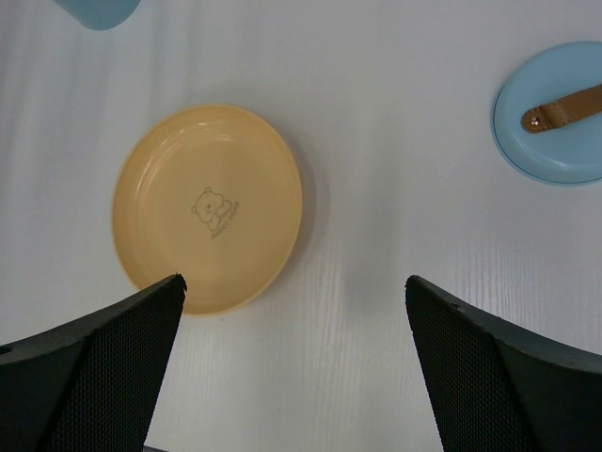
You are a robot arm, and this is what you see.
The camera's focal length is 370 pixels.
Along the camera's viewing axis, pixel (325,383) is 12.4 in out.
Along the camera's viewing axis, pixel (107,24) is 16.6 in out.
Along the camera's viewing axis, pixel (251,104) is 14.4 in out.
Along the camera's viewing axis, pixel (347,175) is 13.0 in out.
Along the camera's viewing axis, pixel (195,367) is 13.8 in out.
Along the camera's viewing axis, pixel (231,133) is 14.0 in out.
